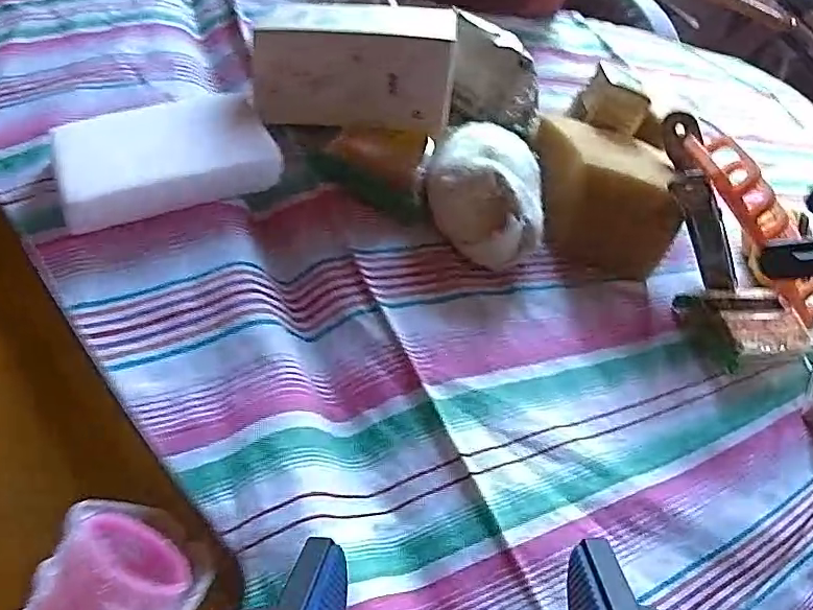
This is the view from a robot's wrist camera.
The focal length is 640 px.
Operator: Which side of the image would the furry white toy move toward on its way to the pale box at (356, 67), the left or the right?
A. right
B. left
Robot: B
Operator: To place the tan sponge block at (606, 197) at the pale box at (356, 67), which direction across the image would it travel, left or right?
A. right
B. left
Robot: B
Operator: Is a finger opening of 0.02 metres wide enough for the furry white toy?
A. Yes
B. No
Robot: B
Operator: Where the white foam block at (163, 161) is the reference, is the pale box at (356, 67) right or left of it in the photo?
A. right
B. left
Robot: A
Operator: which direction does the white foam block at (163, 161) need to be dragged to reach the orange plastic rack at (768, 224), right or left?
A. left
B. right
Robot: B
